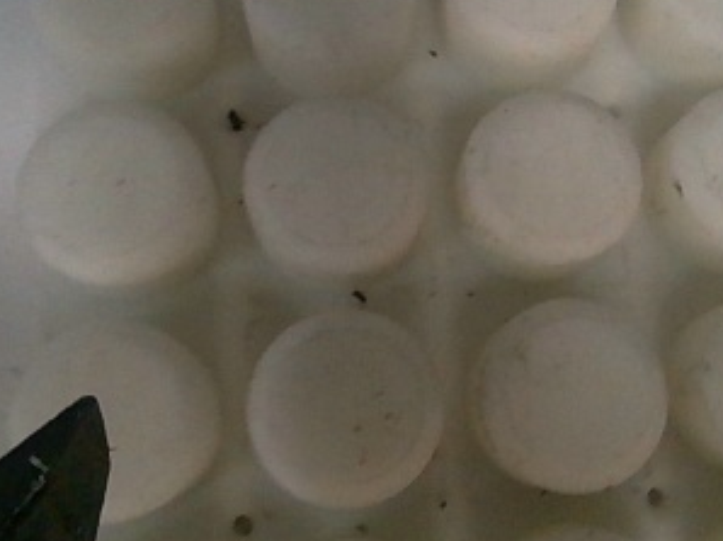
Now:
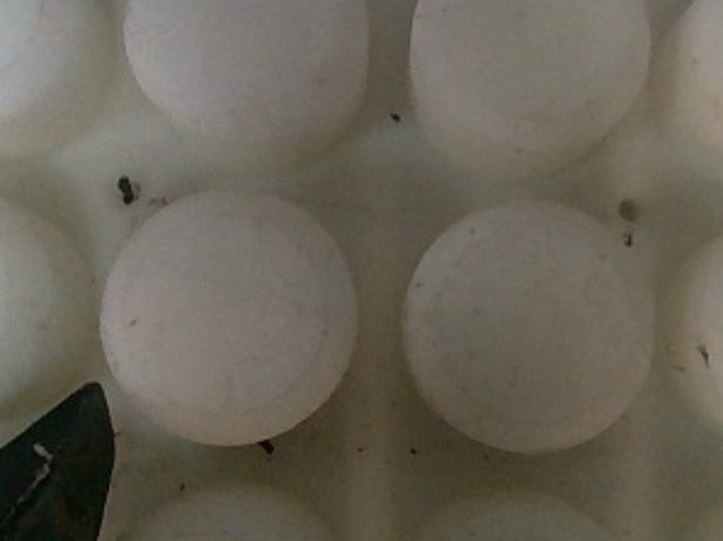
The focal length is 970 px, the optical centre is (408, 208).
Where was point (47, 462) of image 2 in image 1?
on the gripper
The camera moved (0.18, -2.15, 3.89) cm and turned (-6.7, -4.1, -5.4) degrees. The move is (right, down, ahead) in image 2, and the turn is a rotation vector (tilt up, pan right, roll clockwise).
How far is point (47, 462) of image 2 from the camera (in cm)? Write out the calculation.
Same point in image 1: it moves with the camera, so can't triangulate
Depth ≈ 8.7 cm
